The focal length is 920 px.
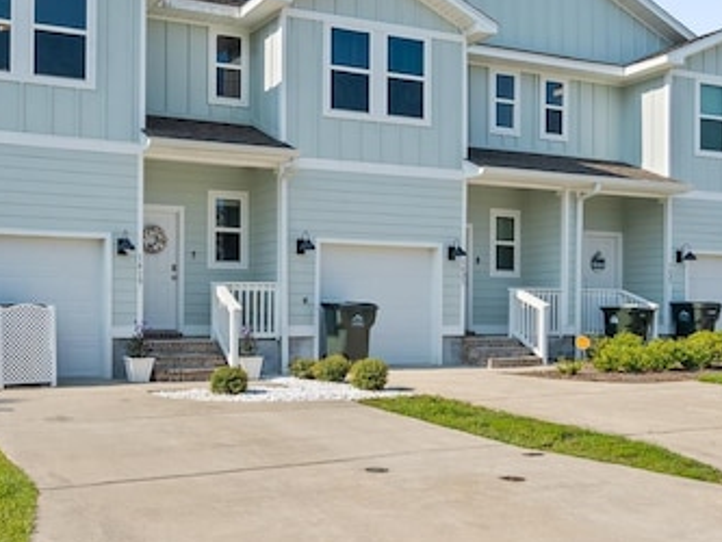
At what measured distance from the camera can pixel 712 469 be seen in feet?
25.2

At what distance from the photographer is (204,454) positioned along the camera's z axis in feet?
24.9

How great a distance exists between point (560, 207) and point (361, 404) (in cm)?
862

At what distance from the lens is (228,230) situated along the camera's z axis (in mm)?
15737

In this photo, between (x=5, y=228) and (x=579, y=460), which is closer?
(x=579, y=460)

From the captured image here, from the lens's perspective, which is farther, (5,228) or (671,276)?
(671,276)

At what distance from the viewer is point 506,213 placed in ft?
62.1

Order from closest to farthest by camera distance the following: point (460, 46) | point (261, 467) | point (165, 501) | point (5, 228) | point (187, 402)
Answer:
point (165, 501) → point (261, 467) → point (187, 402) → point (5, 228) → point (460, 46)

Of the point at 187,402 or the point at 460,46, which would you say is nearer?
the point at 187,402

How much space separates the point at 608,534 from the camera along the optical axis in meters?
5.74

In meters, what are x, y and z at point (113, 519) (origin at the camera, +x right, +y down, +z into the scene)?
(-1.52, 1.52, 5.46)

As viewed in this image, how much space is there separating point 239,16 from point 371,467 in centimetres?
1009

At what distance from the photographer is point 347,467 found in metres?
7.27

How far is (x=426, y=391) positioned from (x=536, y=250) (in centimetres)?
739

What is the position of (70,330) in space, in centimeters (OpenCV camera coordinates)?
(-432, 88, 1329)

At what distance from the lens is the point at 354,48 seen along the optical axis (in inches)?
615

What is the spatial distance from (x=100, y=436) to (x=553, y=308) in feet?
37.8

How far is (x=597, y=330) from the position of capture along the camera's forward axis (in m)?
18.4

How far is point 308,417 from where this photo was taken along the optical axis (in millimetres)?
9669

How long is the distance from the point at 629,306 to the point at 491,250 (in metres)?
2.81

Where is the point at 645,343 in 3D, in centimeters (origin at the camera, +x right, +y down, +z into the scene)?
(497, 130, 1678)

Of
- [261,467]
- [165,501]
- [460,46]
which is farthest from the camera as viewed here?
[460,46]

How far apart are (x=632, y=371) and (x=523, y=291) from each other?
116 inches
